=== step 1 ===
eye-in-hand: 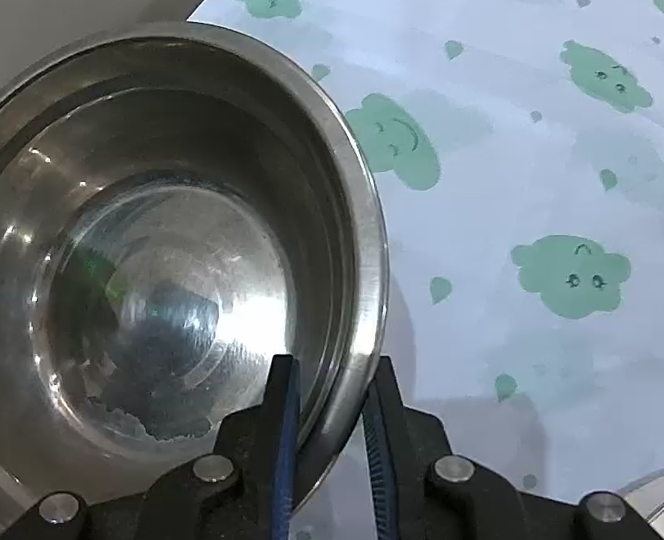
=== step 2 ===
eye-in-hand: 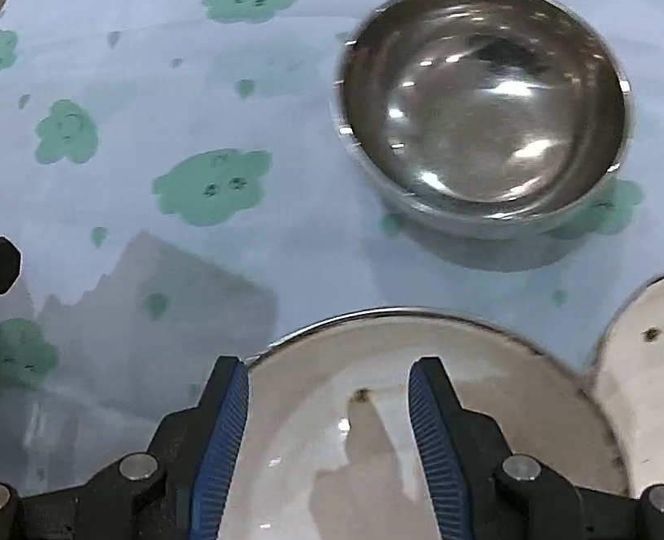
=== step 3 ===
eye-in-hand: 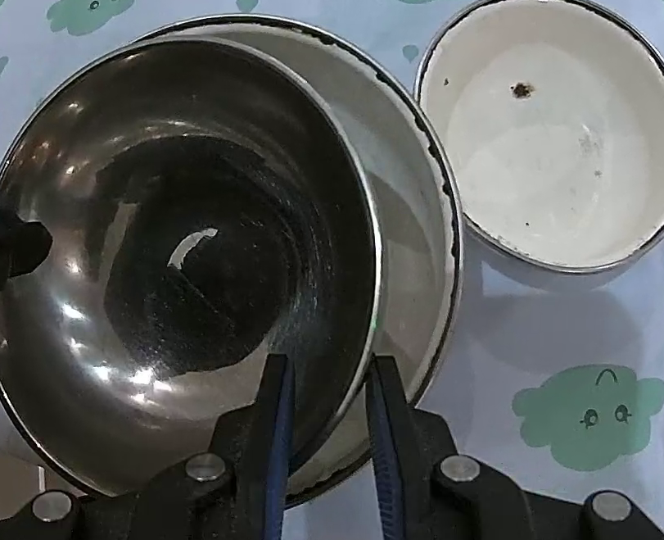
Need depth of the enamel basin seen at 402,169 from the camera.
0.134 m
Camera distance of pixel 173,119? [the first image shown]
0.174 m
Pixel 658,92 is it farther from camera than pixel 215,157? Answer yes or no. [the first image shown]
Yes
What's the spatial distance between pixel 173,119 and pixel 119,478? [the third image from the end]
0.135 m
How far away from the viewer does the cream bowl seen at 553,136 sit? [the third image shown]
0.196 m
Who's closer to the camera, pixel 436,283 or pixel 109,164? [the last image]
Pixel 436,283
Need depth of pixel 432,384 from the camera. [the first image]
0.238 m
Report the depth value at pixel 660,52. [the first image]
0.275 m
